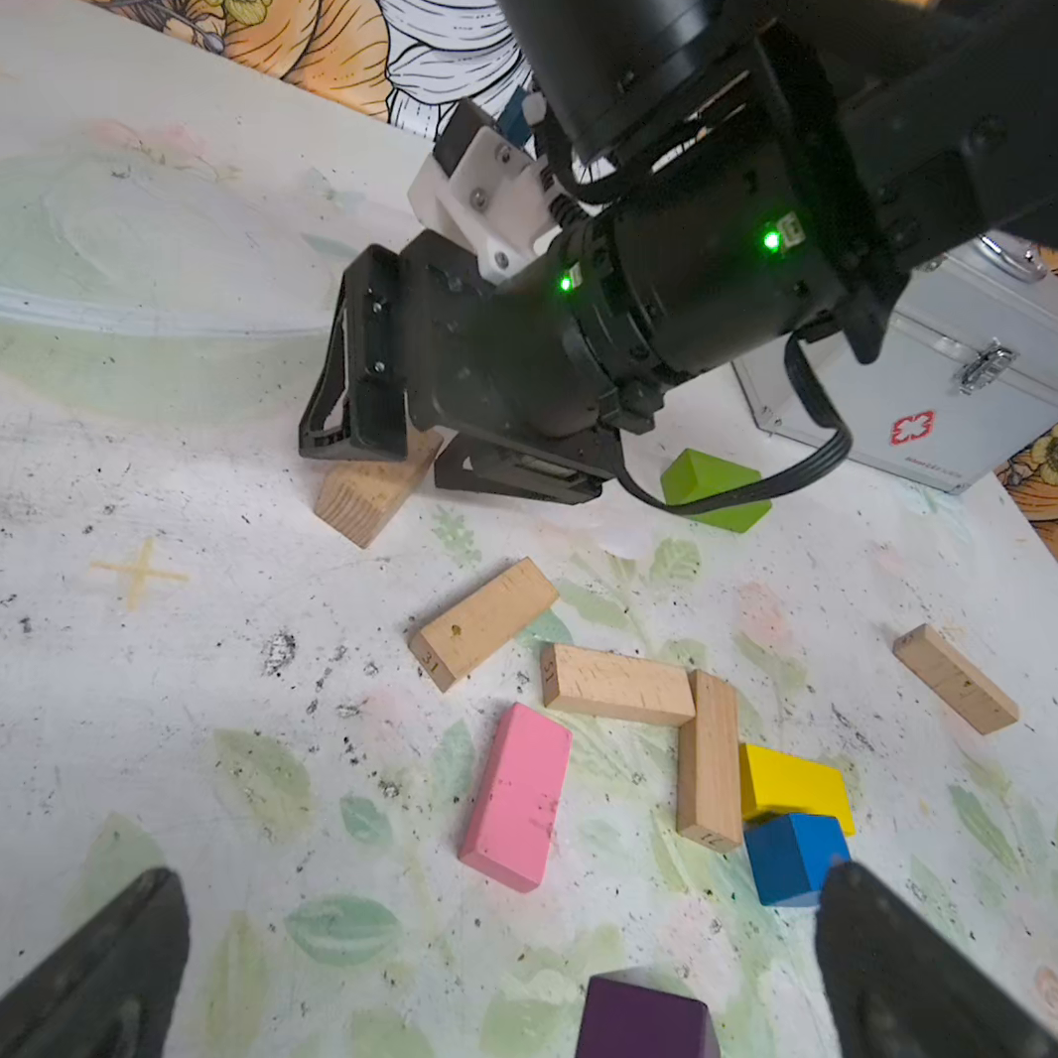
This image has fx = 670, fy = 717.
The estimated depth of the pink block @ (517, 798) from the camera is 0.255 m.
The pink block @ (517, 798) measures 0.032 m across.
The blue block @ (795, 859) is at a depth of 0.282 m.
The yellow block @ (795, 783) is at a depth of 0.322 m.
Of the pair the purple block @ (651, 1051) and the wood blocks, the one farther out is the wood blocks.
